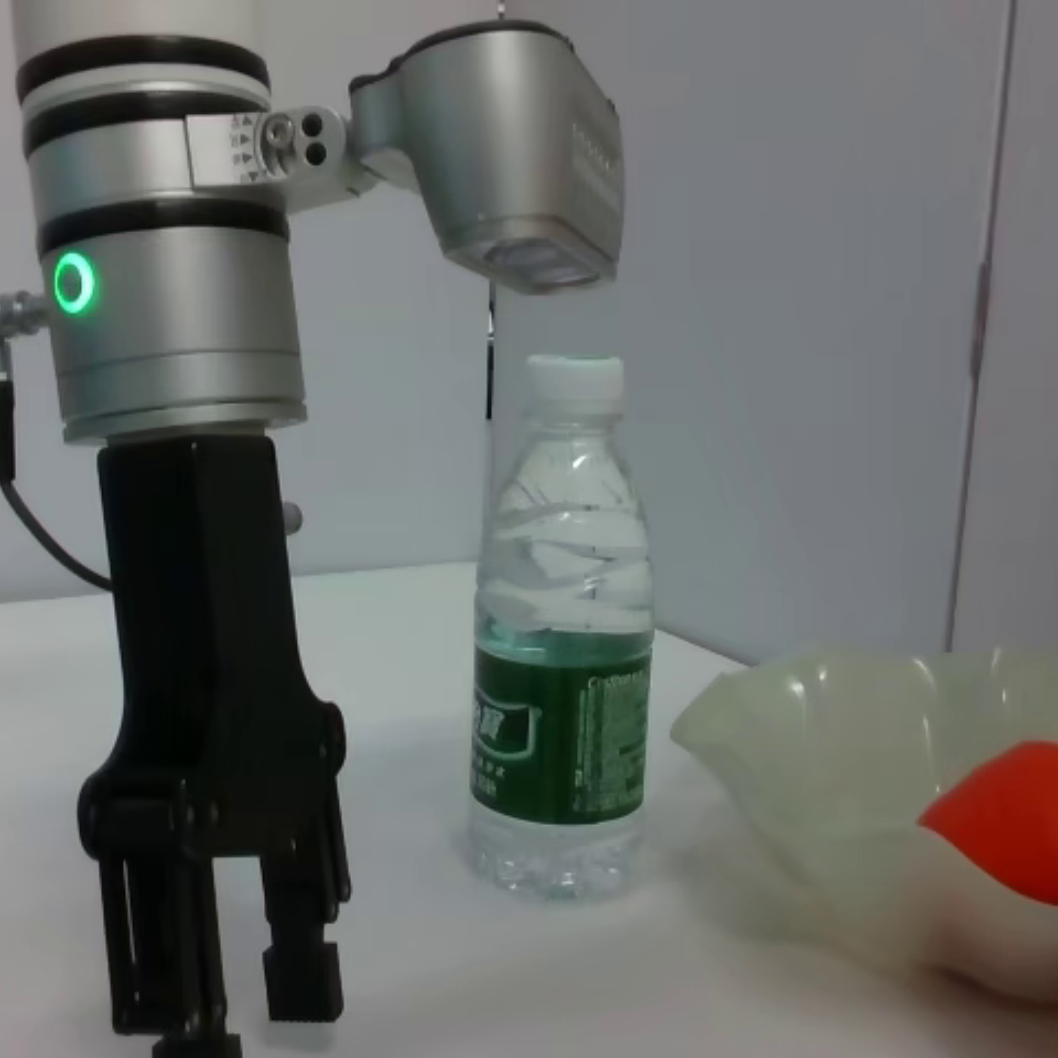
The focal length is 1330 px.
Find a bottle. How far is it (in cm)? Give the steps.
Position in the image: (567, 567)
Opposite edges: (554, 898), (573, 358)
Span in pixels = sqrt((573 - 554)^2 + (898 - 358)^2) = 540 px
Actual span: about 17.7 cm
Distance = focal length * actual span / span in pixels = 1330 * 17.7 / 540 = 43.6 cm
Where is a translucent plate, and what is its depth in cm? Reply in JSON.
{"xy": [832, 748], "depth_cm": 51.0}
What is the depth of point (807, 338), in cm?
65.8
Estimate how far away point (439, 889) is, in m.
0.452
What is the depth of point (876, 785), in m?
0.505
